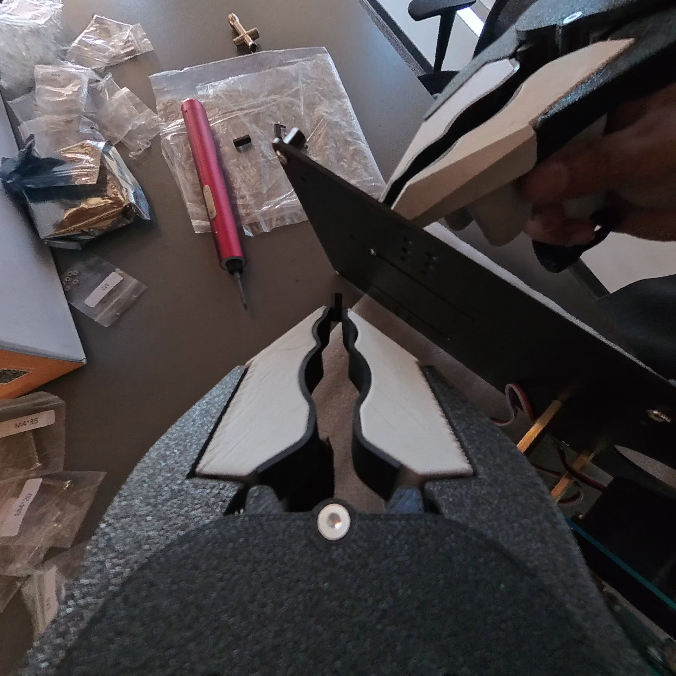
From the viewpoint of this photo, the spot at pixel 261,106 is 27 centimeters away.
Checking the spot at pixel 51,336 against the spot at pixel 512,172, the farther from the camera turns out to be the spot at pixel 51,336.
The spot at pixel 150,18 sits 29 centimeters from the camera.
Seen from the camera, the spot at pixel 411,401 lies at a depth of 8 centimeters.
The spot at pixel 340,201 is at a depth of 11 centimeters.
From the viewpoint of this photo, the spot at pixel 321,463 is 19 centimeters away.
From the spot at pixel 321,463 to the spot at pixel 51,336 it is 19 centimeters.
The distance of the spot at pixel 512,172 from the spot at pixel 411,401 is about 9 centimeters.
